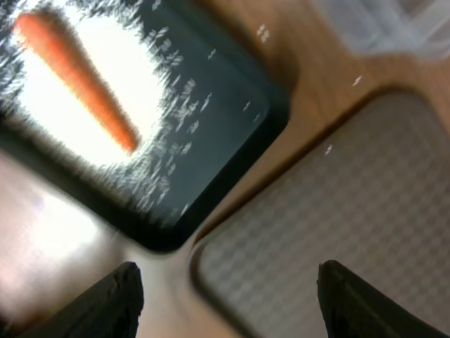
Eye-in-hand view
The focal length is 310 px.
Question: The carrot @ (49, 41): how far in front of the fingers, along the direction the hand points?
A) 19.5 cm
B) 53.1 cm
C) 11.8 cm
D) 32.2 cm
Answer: A

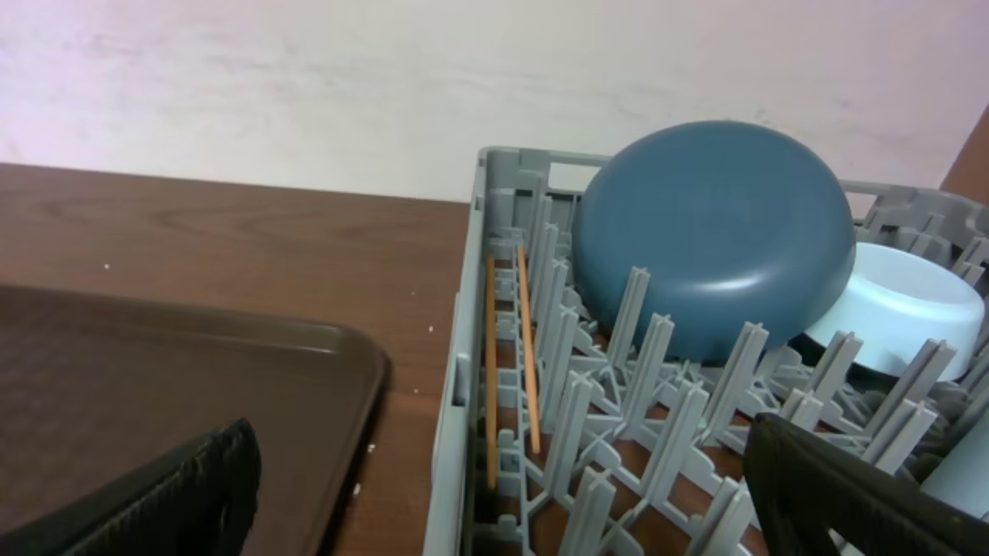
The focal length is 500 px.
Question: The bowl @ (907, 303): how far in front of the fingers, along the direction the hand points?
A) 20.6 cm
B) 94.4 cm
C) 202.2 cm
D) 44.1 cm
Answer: A

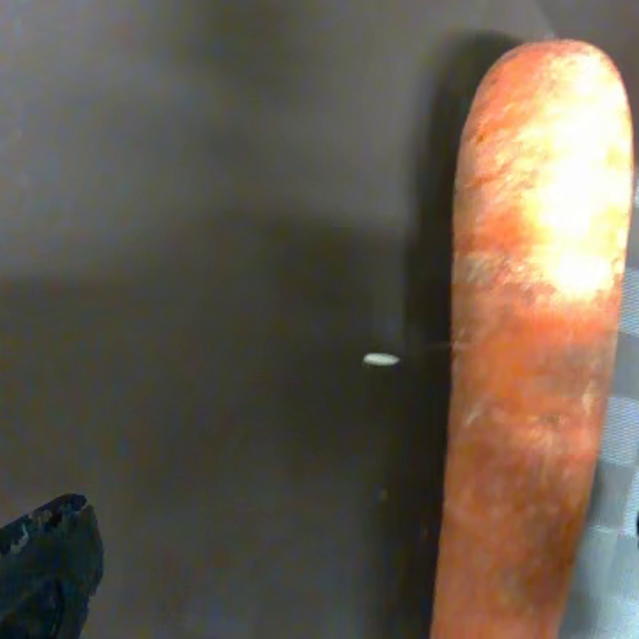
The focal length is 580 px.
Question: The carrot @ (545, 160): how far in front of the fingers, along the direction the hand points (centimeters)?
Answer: 1.5 cm

